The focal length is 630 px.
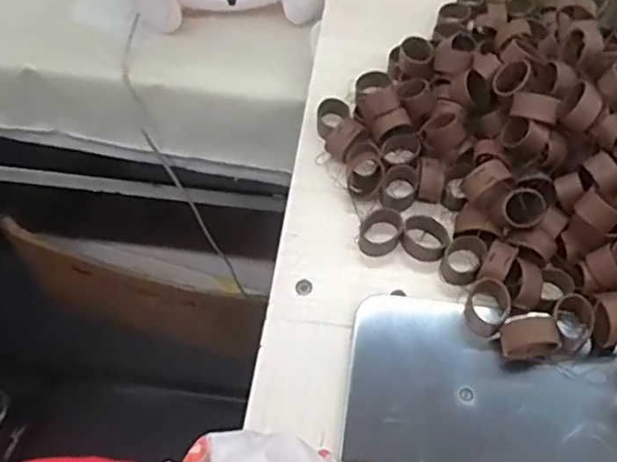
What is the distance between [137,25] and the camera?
2.217 ft

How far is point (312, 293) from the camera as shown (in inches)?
17.71

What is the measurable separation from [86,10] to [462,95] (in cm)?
42.8

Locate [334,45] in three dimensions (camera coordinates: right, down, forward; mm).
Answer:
(25, -180, 605)

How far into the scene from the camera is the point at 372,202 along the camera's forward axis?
49.6 cm

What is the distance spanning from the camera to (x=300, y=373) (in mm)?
411

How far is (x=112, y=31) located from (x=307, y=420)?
51.1 centimetres

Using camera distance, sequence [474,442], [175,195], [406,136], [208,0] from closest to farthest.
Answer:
[474,442] < [406,136] < [208,0] < [175,195]

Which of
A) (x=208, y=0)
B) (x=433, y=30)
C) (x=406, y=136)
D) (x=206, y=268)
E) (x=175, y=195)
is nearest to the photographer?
(x=406, y=136)

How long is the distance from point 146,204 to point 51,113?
0.52 m

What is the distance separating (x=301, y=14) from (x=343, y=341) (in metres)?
0.40

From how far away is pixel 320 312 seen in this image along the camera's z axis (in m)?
0.44

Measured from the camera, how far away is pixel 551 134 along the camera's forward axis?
448 mm

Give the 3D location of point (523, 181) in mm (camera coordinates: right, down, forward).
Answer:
(160, -37, 455)

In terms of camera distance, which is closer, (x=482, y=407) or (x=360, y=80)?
(x=482, y=407)

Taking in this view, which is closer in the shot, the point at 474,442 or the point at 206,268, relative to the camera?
the point at 474,442

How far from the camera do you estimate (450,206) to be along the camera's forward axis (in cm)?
48.4

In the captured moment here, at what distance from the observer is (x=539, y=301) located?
422 millimetres

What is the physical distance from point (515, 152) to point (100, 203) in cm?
94.1

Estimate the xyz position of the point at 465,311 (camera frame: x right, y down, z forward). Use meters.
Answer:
(0.109, 0.056, 0.430)

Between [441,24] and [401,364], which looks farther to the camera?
[441,24]

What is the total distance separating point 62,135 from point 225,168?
17.7cm

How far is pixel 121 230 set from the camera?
1249 millimetres
